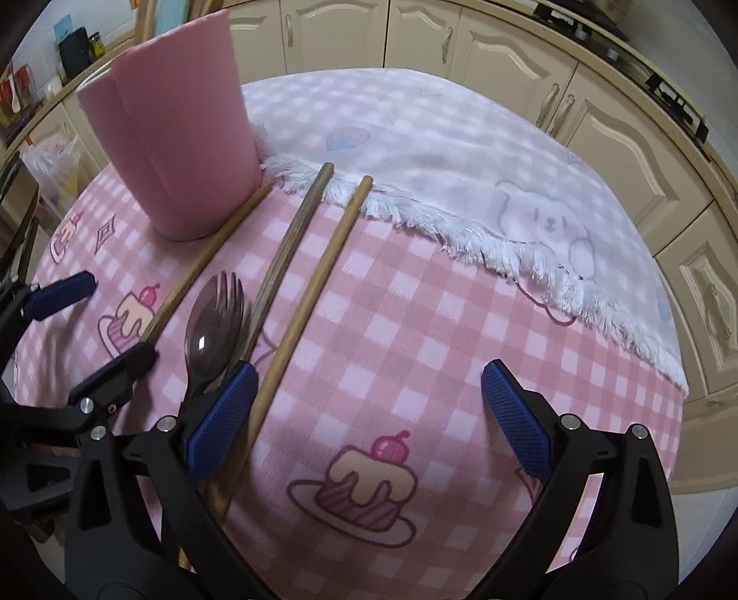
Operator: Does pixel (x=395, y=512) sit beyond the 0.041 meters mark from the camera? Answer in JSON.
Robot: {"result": true}
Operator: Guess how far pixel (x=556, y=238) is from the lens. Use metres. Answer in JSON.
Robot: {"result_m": 0.148}
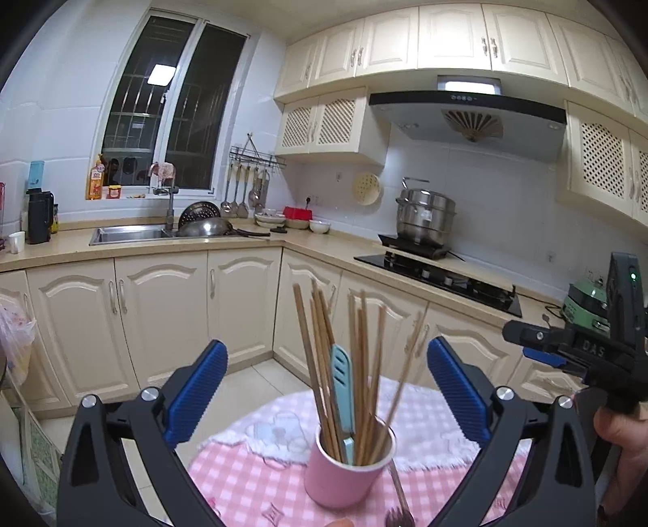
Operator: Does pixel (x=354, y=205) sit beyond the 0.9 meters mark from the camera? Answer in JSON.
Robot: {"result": true}
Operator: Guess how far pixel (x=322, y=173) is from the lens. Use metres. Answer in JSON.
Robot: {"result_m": 1.811}
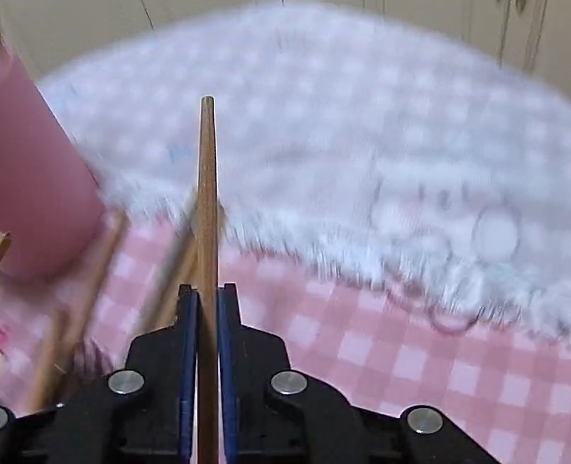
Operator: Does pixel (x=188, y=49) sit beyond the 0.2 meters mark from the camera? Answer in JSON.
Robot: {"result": true}
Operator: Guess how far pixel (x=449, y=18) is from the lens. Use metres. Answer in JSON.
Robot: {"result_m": 0.751}
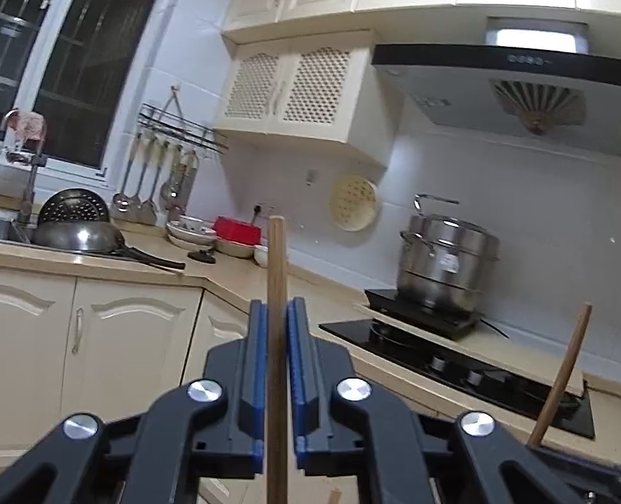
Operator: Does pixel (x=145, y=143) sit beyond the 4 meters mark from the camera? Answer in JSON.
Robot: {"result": false}
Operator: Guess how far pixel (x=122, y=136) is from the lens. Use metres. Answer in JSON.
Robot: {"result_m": 1.472}
